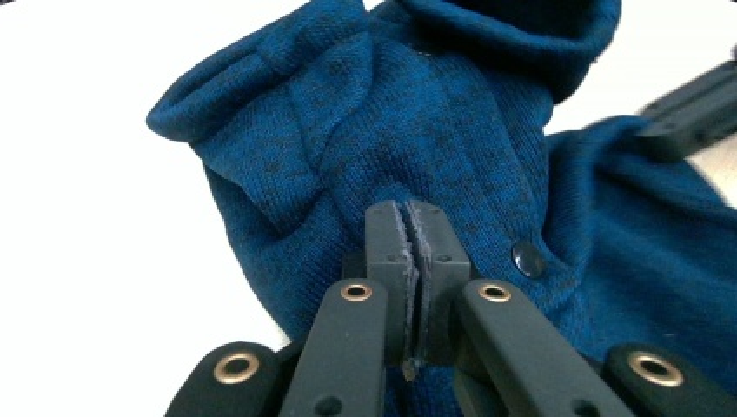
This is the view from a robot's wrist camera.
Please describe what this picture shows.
The picture shows a dark gripper with its jaws together in front of a crumpled blue knit garment with a dark button, set against a bright white surface, with part of another dark object at the right edge.

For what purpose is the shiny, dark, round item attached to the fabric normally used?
It is a button, which is normally used to fasten parts of a garment together.

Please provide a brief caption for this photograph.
A robotic gripper is positioned over a crumpled blue knit garment.

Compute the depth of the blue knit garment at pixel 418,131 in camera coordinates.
0.111 m

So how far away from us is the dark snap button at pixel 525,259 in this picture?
0.104 m

